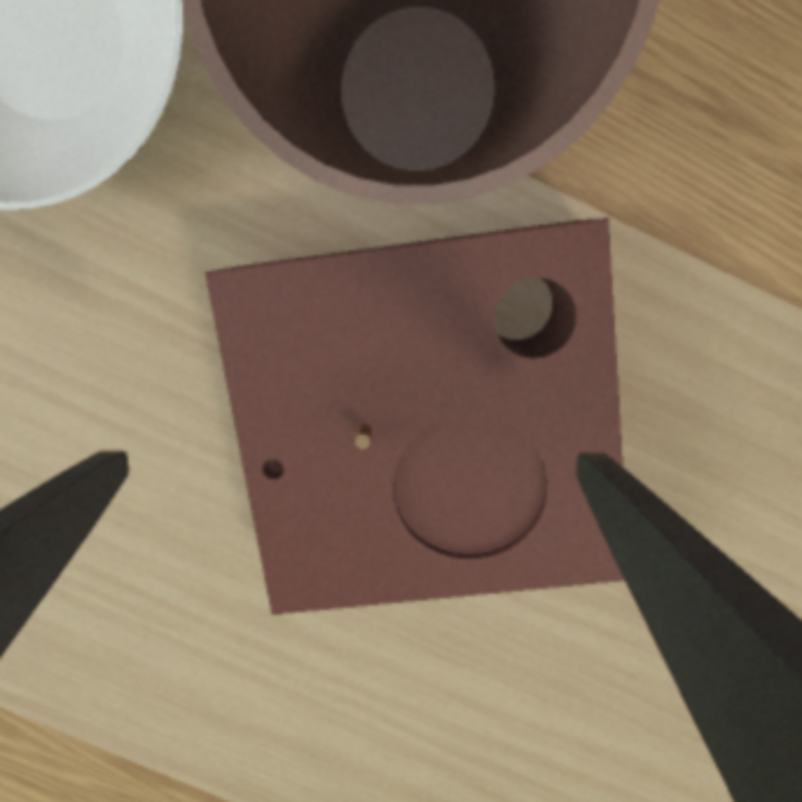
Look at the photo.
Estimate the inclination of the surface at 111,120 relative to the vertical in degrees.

around 54 degrees

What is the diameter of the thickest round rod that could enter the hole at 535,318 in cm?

around 2 cm

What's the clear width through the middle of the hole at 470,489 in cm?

around 5 cm

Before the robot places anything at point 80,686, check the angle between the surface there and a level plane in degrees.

around 0 degrees

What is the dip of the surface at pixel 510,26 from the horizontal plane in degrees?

around 84 degrees

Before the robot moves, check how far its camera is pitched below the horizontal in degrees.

around 74 degrees

